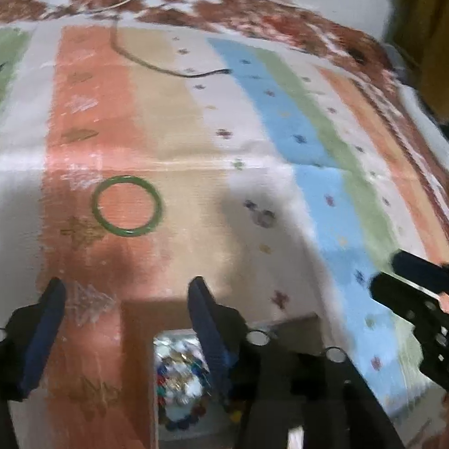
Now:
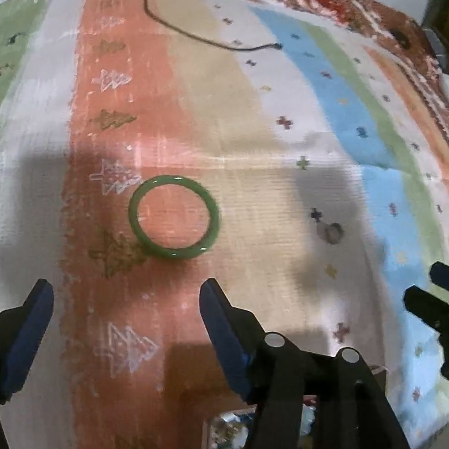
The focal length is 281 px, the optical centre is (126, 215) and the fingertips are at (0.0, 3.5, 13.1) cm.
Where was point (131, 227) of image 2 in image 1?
[93, 214]
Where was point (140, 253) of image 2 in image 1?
[99, 232]
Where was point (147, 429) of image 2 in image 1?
[109, 373]
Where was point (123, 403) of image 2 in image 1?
[87, 348]
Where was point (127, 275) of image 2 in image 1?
[90, 247]
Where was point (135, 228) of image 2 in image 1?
[96, 214]
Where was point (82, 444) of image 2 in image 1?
[52, 384]
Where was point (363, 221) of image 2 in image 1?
[297, 210]
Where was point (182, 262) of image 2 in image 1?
[133, 239]
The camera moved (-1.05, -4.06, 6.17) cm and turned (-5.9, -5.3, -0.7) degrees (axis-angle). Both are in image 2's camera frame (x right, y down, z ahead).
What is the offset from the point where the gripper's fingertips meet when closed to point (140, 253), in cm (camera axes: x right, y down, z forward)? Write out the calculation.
Same point in image 1: (99, 232)
Lens distortion: small
With the camera's turn undone = (99, 232) rotated by (5.9, 5.3, 0.7) degrees = (125, 203)
Shift in y = 203 - 253 = -50 px
Pixels from centre = 203 - 215 = -12 px
Depth = (focal length × move down - pixels from centre × move ahead) / shift = (281 × (-4.06) - (-12) × 6.17) / (-50) = (-1140.86 - (-74.04)) / (-50) = -1066.82 / (-50) = 21.3 cm
Right of the camera = (x - centre x) × depth / focal length = (140 - 126) × 21.3 / 281 = 1.1 cm
Down from the camera = (y - centre y) × depth / focal length = (253 - 215) × 21.3 / 281 = 2.9 cm
Offset = (right, down, depth) - fingertips = (1.1, 2.9, 21.3) - (0.0, 3.5, 13.1) = (1.1, -0.6, 8.2) cm
Is that point where the fingertips would close? no
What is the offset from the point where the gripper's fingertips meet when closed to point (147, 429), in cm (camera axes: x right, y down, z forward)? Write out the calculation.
Same point in image 1: (109, 373)
Lens distortion: too large to triangulate
Depth by eye ≈ 15.0 cm
Right of the camera ≈ 1.5 cm
Down from the camera ≈ 14.5 cm
Offset = (right, down, depth) - fingertips = (1.5, 14.5, 15.0) - (0.0, 3.5, 13.1) = (1.5, 11.0, 1.9) cm
Is that point where the fingertips would close? no
